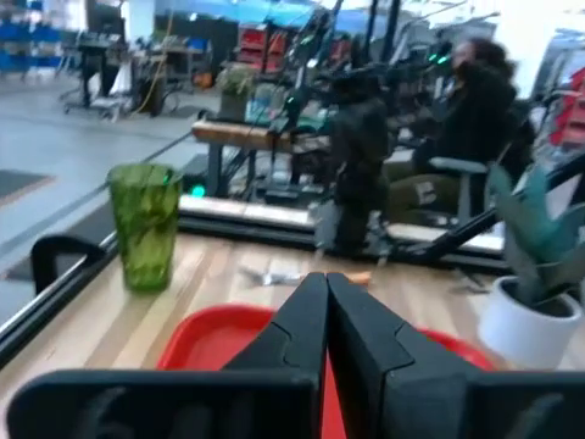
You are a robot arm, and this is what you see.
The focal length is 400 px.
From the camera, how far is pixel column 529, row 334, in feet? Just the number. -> 1.5
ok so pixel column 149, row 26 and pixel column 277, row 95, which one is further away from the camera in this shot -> pixel column 149, row 26
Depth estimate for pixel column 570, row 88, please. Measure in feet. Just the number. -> 14.5
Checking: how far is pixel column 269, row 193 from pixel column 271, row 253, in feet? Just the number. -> 6.7
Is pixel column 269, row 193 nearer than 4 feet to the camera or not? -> No
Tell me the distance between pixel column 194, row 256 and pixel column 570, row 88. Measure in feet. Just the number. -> 17.3
